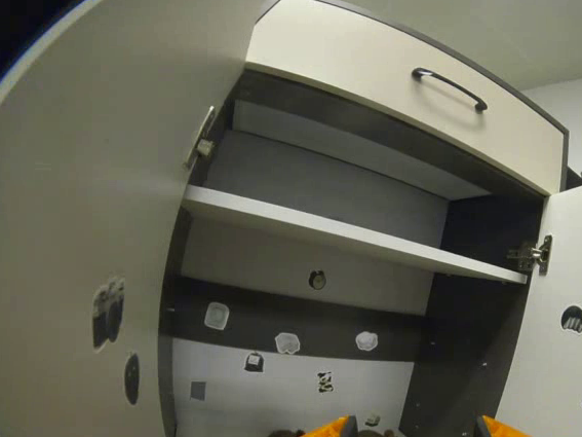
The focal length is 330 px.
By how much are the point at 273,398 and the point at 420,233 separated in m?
0.515

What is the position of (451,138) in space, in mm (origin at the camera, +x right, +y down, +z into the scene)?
(206, -133, 400)

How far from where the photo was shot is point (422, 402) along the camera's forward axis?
0.558m

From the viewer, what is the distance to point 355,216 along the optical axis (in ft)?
2.188

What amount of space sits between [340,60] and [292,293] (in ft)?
1.477

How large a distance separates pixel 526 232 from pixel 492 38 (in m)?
2.036

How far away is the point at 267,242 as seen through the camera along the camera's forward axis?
0.604 meters

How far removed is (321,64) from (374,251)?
0.299 metres

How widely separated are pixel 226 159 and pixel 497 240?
1.790ft

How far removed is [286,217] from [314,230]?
0.041 metres

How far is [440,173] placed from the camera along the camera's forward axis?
550 millimetres

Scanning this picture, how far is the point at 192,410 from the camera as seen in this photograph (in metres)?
0.547

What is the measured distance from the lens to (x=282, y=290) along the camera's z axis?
0.603 m

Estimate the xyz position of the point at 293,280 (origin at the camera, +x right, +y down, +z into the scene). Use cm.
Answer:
(0.2, 12.8, 60.7)

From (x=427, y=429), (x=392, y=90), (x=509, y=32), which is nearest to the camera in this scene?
(x=392, y=90)

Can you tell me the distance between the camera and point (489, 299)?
48.2 centimetres

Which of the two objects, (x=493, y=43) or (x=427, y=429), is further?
(x=493, y=43)

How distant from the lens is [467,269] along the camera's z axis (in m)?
0.398

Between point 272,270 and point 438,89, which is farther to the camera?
point 272,270

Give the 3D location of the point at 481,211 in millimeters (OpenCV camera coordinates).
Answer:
(382, -28, 587)

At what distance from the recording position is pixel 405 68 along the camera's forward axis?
1.284 ft

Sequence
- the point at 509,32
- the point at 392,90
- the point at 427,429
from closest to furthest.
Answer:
the point at 392,90, the point at 427,429, the point at 509,32
